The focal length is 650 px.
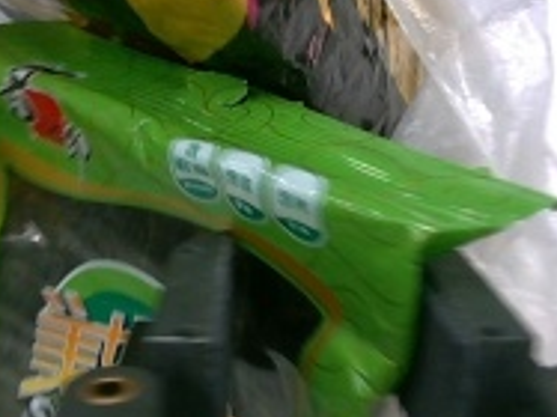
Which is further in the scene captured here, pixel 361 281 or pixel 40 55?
pixel 40 55

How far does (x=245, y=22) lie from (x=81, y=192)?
0.045m

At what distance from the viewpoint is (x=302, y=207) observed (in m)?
0.083

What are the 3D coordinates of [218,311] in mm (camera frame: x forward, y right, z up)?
(78, -7, -13)

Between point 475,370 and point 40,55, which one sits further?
point 40,55

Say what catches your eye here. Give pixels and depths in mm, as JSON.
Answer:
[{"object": "green snack pouch", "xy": [349, 257], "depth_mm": 82}]

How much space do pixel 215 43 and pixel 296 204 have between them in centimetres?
2.9

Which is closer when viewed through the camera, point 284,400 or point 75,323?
point 284,400

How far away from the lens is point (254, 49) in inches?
3.80

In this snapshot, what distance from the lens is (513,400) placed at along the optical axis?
0.243ft

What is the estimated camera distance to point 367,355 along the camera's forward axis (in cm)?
8.3

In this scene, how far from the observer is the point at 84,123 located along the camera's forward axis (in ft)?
0.321

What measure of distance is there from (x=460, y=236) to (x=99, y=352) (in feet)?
0.243

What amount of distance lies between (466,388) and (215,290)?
3.2cm

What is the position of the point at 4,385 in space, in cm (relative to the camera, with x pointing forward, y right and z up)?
(13.8, -6.0, -3.9)

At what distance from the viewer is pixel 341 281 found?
0.274 feet

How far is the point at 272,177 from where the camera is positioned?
0.276 ft

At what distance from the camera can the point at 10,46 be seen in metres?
0.130
